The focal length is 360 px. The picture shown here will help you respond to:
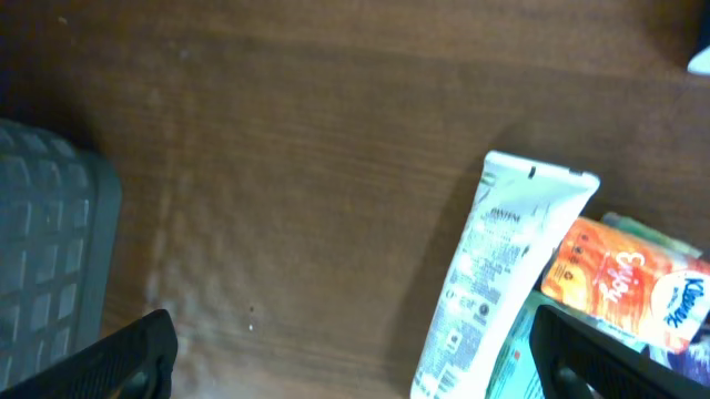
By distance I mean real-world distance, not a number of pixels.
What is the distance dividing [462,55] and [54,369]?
0.286 metres

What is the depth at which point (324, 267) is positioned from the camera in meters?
0.297

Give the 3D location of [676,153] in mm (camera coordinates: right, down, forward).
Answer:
(225, -33, 251)

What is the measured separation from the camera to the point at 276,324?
0.306 metres

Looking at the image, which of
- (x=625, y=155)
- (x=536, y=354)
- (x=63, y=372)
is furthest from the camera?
(x=625, y=155)

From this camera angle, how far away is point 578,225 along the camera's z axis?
0.219m

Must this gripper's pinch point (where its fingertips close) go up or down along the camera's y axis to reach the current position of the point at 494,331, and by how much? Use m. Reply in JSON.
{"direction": "down", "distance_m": 0.049}

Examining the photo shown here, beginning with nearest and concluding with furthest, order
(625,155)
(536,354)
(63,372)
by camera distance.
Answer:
(63,372) → (536,354) → (625,155)

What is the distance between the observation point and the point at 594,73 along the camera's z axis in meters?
0.258

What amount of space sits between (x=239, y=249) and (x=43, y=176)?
0.468 ft

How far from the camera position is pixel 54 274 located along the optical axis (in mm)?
261

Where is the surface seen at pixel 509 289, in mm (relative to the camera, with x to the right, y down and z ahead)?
(95, 55, 222)

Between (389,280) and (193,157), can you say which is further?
(193,157)

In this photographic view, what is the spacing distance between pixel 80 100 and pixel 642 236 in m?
0.469

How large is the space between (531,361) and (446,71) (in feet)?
0.697

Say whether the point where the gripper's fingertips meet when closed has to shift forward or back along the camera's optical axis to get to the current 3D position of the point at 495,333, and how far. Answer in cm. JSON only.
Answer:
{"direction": "forward", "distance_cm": 12.9}

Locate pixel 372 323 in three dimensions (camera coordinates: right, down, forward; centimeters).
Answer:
(1.3, 9.9, 29.2)

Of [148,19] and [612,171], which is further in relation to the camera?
[148,19]

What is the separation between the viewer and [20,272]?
23.2cm

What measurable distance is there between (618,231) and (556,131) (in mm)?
87

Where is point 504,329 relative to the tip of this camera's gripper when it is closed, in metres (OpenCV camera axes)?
(0.093, 0.047, 0.127)

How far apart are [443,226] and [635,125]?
0.153 meters

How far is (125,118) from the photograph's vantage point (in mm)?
325

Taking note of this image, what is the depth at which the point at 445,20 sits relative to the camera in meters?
0.275

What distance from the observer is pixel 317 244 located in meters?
0.298

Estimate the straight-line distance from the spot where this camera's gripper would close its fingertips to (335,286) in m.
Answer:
0.205
